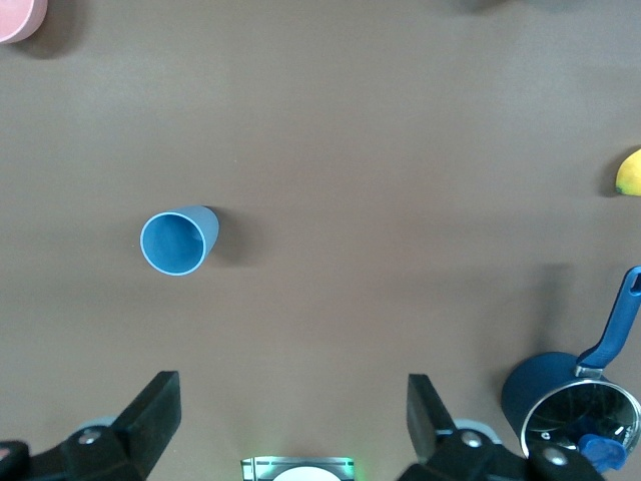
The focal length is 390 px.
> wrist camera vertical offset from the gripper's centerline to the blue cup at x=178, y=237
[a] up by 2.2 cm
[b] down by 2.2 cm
a
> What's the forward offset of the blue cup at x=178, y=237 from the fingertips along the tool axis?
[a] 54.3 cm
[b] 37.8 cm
b
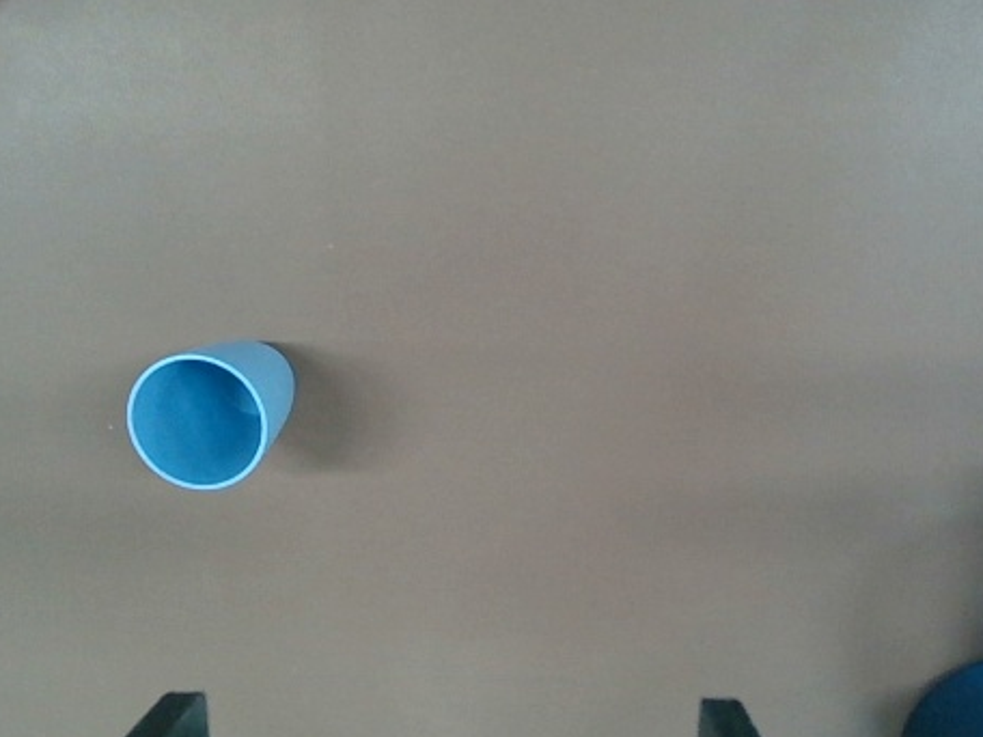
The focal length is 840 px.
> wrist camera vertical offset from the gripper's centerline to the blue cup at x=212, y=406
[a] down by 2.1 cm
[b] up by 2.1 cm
b
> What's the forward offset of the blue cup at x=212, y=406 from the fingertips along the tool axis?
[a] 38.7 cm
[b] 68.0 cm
a
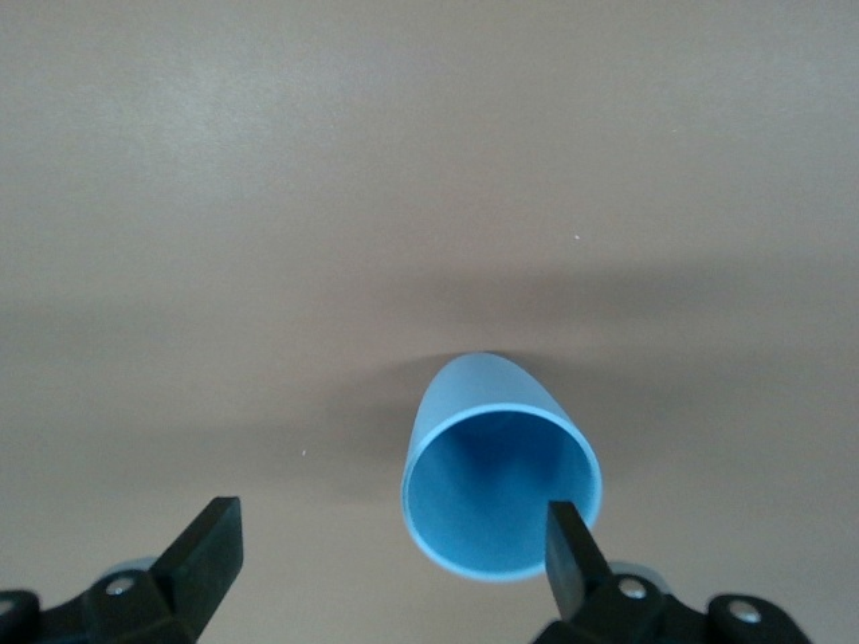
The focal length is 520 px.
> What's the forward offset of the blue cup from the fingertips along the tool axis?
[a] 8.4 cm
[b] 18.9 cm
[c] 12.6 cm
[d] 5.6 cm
c
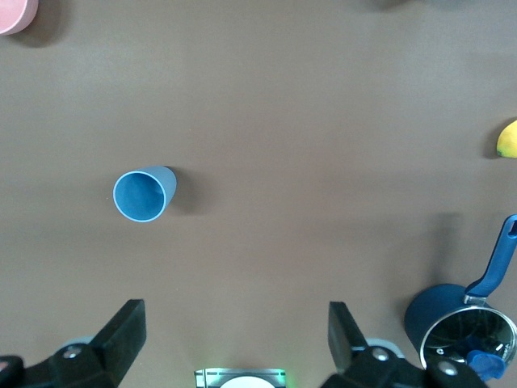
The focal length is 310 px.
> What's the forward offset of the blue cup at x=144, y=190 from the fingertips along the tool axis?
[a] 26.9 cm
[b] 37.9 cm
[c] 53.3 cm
b
